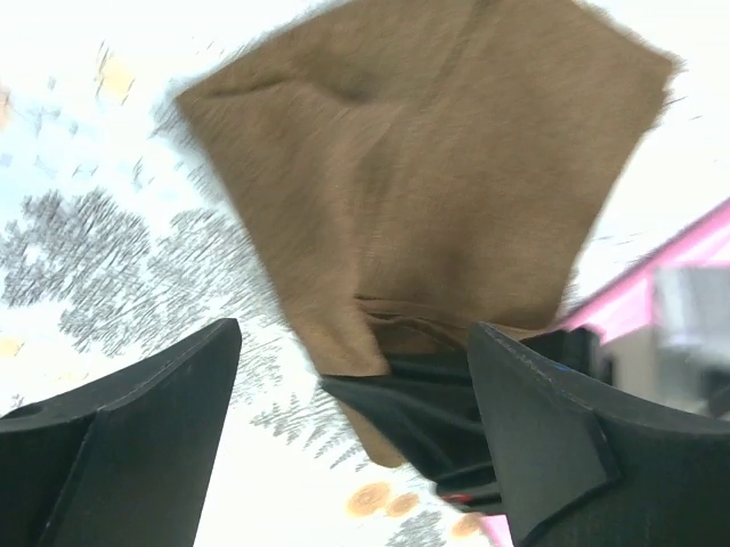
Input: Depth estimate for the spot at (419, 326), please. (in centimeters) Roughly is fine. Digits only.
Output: 26
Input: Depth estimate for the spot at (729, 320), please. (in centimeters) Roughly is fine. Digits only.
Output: 14
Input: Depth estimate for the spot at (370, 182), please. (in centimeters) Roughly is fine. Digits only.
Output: 21
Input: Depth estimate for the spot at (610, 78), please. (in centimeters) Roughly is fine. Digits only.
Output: 24
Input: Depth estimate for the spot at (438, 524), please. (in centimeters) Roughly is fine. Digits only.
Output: 39
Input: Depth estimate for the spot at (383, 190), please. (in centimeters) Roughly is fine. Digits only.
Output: 21
